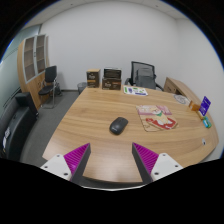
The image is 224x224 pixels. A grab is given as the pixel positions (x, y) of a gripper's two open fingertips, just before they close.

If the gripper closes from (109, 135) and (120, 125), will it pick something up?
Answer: No

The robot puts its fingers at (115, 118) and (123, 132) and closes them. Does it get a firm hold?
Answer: Yes

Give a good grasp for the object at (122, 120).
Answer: [[113, 120], [124, 132]]

